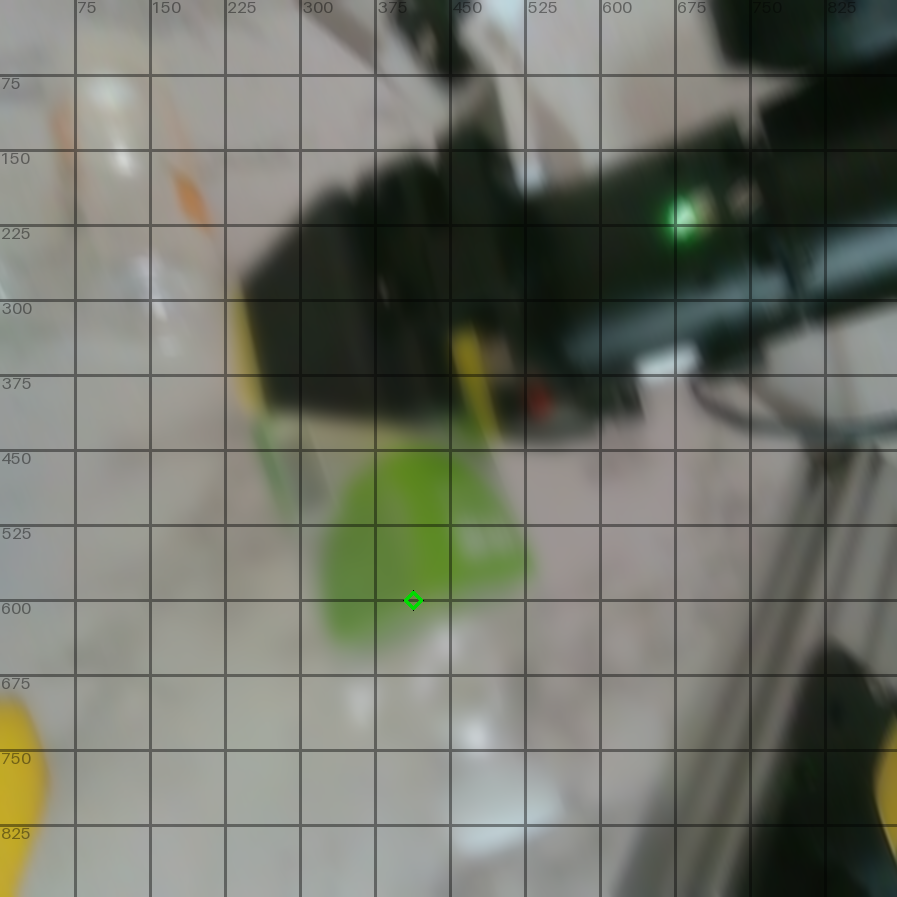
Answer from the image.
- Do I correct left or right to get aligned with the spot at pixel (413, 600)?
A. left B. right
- A
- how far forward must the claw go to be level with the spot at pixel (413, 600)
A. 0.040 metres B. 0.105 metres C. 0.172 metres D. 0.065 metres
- B
